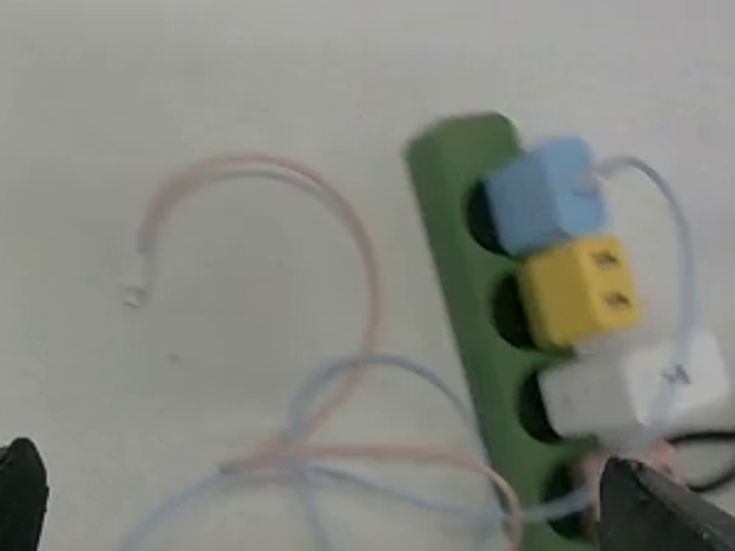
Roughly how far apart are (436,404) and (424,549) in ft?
0.22

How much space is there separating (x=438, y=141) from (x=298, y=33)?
8.3 cm

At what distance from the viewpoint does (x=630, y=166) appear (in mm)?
526

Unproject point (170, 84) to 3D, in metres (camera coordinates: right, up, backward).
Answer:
(-0.085, 0.081, -0.422)

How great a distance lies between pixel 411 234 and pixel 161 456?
157 mm

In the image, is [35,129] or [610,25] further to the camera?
[610,25]

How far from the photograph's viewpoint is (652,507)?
0.12m

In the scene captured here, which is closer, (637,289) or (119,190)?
(119,190)

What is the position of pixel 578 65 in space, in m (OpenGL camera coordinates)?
(0.112, 0.111, -0.524)

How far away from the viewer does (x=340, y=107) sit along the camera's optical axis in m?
0.46

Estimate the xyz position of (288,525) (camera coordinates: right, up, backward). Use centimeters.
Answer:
(-3.4, -10.7, -40.4)

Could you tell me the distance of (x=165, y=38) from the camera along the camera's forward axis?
0.43 m

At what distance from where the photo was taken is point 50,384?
0.38 meters

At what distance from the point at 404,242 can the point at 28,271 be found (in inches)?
6.70

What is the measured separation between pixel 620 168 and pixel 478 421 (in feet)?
0.55

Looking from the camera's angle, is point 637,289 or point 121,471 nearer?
point 121,471

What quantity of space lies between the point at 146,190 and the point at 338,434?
133mm

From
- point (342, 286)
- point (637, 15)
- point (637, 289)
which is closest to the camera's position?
point (342, 286)

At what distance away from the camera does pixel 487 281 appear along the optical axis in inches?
17.23

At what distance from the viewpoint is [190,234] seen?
41.2 centimetres

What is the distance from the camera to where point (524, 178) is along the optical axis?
0.42 metres

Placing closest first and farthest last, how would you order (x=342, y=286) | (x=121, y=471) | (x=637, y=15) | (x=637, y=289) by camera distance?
(x=121, y=471) → (x=342, y=286) → (x=637, y=289) → (x=637, y=15)

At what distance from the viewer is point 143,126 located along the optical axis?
41.3cm
